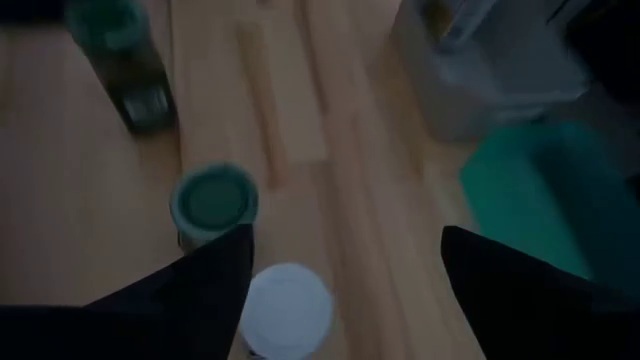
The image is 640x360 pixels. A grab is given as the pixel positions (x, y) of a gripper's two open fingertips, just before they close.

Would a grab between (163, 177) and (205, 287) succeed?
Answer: Yes

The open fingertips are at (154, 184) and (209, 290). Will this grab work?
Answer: Yes

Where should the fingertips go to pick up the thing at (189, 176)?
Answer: [[158, 228], [271, 202]]

